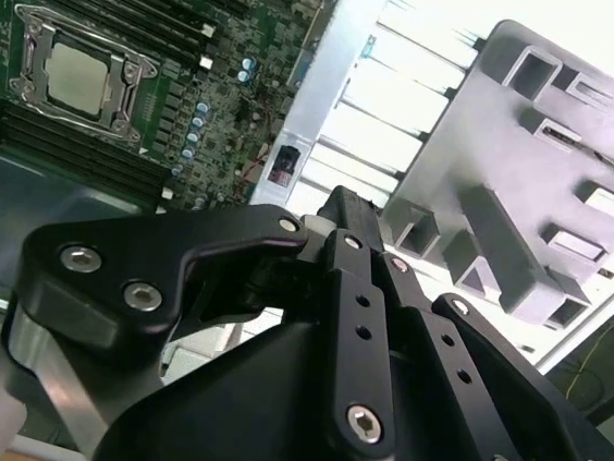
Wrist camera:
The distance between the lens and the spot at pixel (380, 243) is 13.8 cm.
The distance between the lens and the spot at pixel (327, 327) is 8.5 cm.
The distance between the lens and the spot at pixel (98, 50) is 31.6 cm.
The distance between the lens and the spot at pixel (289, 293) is 11.5 cm.
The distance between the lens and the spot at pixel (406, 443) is 7.2 cm.
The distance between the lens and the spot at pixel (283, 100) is 32.9 cm.
